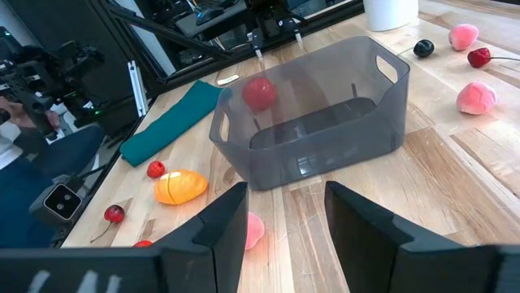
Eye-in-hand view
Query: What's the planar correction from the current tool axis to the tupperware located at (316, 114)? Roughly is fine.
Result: Right: 0.06 meters; down: 0.03 meters.
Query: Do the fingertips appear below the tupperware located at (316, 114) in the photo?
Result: Yes.
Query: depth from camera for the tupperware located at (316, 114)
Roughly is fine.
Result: 0.38 meters.
